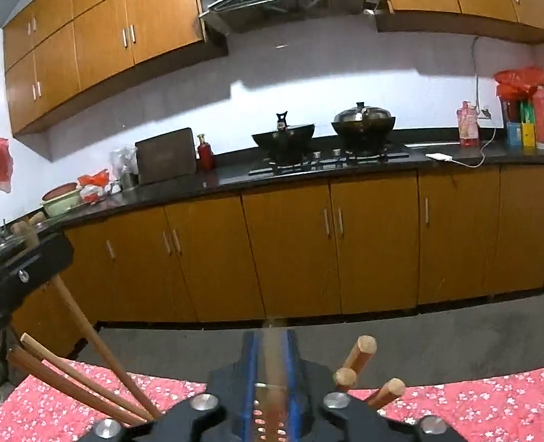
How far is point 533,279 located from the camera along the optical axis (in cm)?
122.3

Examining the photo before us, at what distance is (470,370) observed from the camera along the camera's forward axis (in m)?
0.982

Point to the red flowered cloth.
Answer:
[526, 440]

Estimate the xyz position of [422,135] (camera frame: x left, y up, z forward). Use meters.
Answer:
(-0.869, 0.521, 1.650)

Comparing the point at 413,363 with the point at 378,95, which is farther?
the point at 378,95

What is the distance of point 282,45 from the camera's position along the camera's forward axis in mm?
1650

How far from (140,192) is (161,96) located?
65.7 cm

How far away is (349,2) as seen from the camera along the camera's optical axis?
1.334m

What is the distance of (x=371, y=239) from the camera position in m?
1.321

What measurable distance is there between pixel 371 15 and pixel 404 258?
1402 millimetres

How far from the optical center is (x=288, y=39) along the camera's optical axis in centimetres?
163.4

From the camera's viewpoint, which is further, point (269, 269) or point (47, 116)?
point (47, 116)

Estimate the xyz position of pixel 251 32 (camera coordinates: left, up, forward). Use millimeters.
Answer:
(116, 1143, 1651)

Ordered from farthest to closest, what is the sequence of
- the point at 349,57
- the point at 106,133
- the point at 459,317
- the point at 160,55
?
the point at 106,133
the point at 349,57
the point at 160,55
the point at 459,317

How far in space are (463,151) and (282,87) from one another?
1044 millimetres

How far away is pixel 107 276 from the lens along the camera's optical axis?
1.626 m

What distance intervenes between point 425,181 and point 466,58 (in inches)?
40.82

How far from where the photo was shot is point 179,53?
57.95 inches
